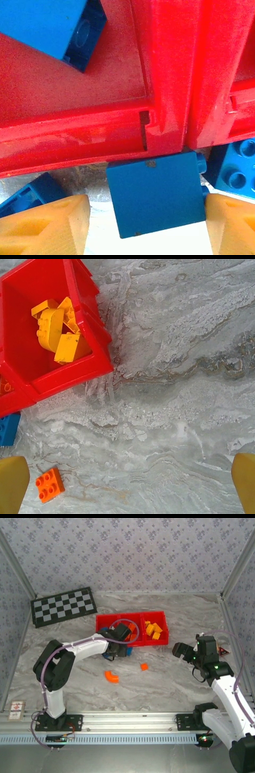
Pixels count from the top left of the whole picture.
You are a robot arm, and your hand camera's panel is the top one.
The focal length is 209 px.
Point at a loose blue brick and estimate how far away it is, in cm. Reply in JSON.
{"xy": [156, 192], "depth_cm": 8.8}
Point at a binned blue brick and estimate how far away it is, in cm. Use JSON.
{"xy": [51, 27], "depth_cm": 8.0}
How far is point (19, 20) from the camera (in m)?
0.08
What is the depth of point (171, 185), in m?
0.09
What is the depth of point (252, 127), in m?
0.08
